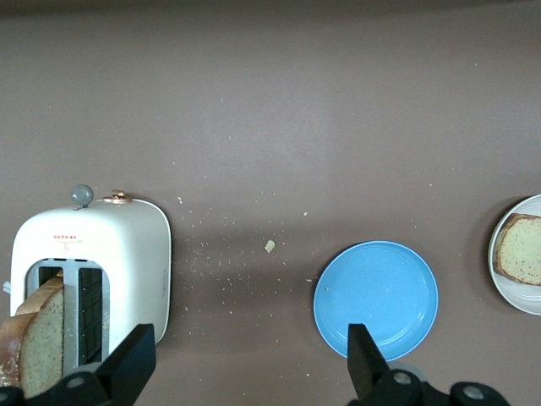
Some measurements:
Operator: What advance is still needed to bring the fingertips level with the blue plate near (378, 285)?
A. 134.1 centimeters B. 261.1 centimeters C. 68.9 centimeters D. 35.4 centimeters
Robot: D
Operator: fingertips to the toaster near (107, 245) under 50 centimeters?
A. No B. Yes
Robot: B
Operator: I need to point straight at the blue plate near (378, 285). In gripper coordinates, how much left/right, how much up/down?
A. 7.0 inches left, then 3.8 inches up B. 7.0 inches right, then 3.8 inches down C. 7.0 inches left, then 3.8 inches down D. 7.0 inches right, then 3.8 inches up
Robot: B
